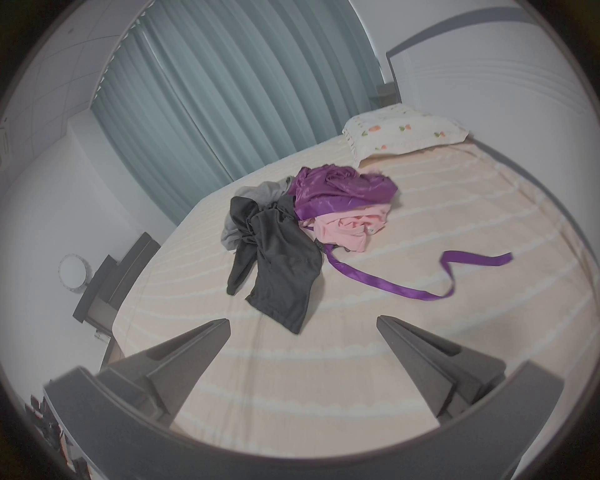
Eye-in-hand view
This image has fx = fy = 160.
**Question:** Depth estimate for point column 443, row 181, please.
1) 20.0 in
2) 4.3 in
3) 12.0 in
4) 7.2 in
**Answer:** 3

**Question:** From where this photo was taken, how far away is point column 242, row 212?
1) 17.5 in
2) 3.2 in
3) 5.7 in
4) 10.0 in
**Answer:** 1

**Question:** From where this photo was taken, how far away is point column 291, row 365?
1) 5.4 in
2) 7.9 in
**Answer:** 2

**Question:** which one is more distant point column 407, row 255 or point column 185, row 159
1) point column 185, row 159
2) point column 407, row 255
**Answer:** 1

